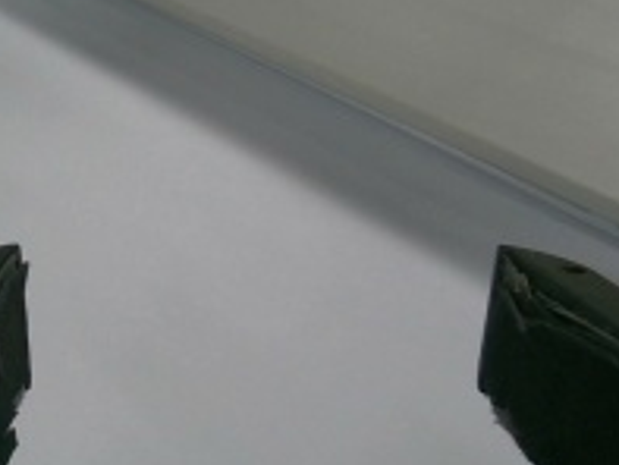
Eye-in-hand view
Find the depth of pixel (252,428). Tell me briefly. I'd estimate 209 millimeters.
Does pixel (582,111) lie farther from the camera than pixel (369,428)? yes
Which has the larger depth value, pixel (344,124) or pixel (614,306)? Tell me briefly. The more distant is pixel (344,124).
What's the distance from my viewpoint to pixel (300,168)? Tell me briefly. Looks like 276 millimeters.
